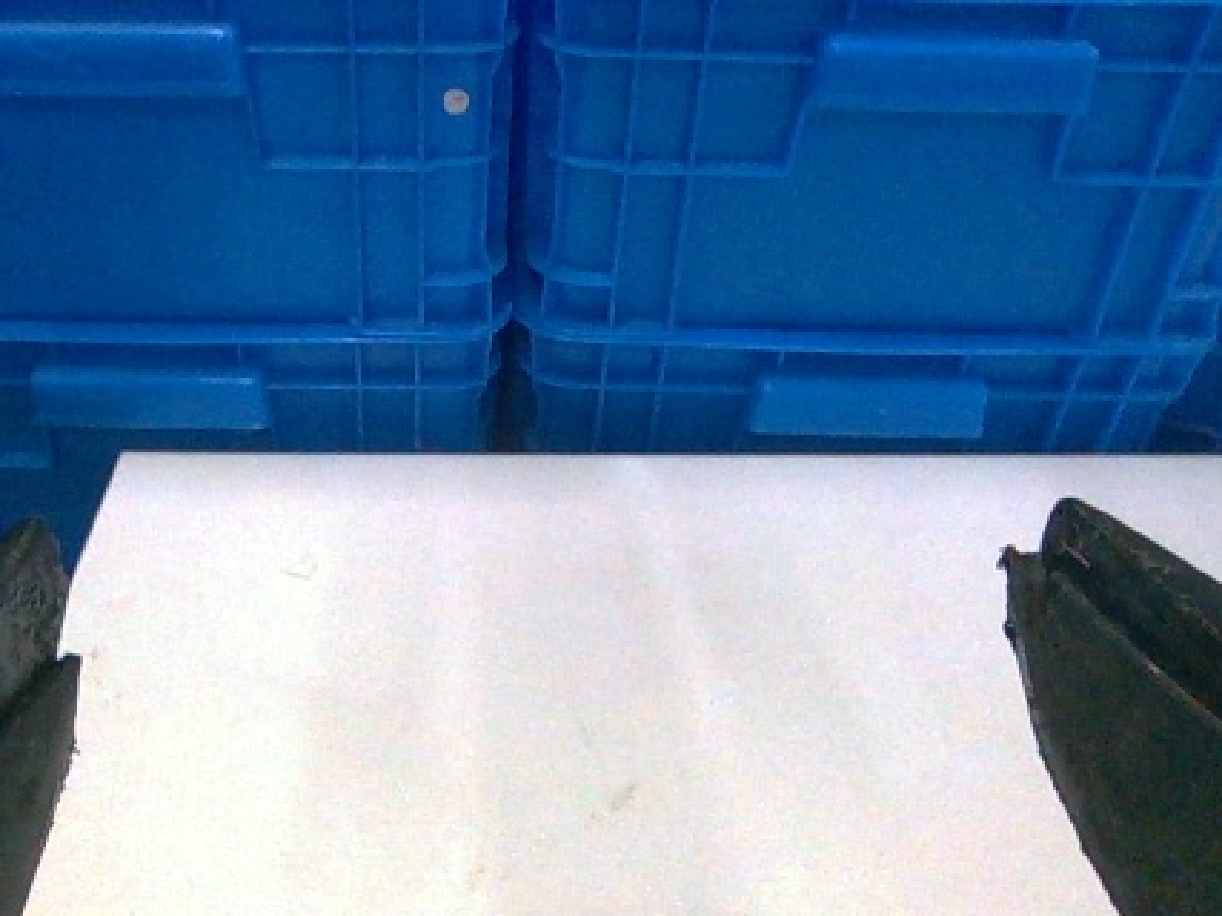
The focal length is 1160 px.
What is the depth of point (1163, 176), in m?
0.46
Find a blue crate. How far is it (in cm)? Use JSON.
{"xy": [585, 387], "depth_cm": 51.8}
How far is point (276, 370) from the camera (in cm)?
50.7
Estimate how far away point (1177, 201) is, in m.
0.47
